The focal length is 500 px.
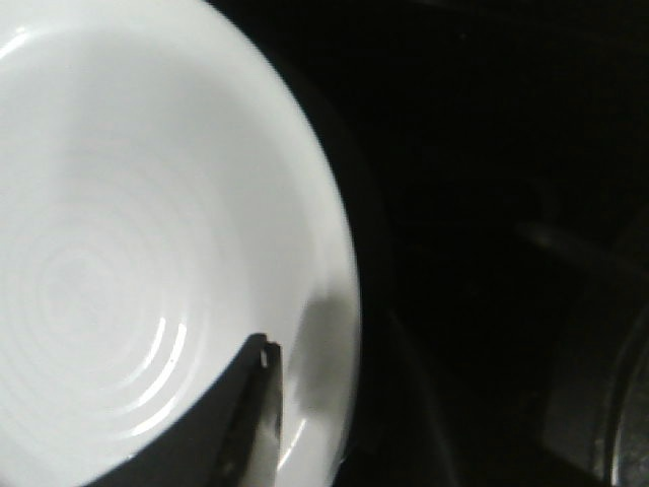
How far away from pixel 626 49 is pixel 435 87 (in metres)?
0.044

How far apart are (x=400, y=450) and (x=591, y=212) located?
0.235 ft

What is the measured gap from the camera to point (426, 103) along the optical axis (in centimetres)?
13.0

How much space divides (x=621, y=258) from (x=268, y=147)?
0.087m

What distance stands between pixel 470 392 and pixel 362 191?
6.9 centimetres

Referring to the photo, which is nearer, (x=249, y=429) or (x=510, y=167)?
(x=249, y=429)

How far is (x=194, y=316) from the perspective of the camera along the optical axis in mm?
140

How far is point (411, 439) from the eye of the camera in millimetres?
87

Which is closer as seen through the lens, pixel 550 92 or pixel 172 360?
pixel 550 92

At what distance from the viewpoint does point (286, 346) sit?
0.399 ft

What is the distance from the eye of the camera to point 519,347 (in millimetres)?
124

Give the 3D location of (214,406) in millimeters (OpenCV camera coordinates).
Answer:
(-16, 26, 75)

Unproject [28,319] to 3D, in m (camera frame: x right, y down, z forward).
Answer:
(-0.092, 0.028, 0.159)

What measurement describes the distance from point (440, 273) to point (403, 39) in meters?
0.062

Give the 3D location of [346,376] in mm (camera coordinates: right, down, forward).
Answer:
(6, 33, 114)

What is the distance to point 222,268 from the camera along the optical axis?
0.137m

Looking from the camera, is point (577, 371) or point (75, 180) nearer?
point (577, 371)

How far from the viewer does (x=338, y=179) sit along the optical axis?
138mm

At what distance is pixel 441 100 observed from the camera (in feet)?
0.424

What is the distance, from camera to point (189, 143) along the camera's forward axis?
0.450 feet

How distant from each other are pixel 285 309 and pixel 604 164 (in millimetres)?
84

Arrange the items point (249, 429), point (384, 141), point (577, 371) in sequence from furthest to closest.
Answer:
point (384, 141) > point (577, 371) > point (249, 429)

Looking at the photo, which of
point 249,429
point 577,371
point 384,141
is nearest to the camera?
point 249,429
